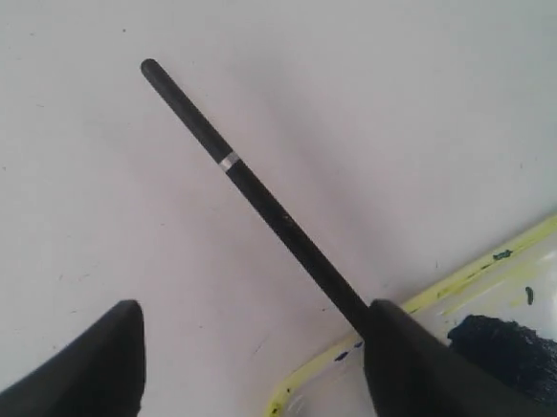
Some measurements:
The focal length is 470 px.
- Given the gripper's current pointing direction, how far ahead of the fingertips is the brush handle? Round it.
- Roughly 4 inches.
